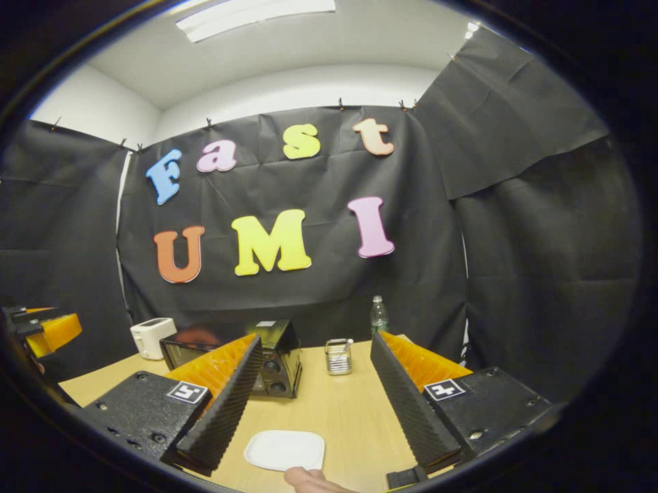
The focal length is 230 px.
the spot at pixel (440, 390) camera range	64 mm
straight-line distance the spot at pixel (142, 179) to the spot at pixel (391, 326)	1702 mm
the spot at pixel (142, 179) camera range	950 mm
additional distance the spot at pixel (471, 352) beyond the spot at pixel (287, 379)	404 mm
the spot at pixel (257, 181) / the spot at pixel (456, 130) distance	1038 mm
